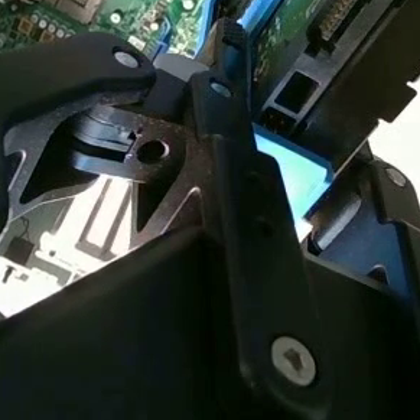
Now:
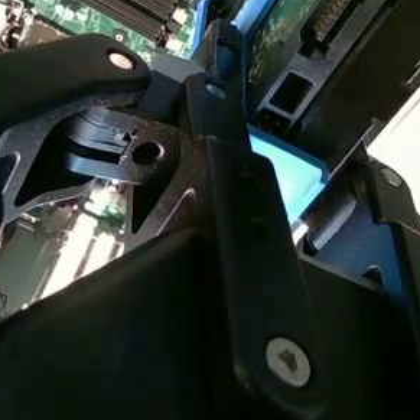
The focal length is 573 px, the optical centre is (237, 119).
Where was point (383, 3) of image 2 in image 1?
moved
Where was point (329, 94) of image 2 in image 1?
moved
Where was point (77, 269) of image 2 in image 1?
[93, 206]
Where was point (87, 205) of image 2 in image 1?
hidden
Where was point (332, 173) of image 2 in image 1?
moved
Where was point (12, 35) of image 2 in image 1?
out of view
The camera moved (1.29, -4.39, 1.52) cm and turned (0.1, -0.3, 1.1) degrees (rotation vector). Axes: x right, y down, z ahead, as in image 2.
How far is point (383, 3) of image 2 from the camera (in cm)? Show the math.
In image 1: it moved, so can't triangulate
Estimated depth ≈ 11.7 cm
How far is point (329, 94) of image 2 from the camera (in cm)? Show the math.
In image 1: it moved, so can't triangulate
Estimated depth ≈ 12.7 cm
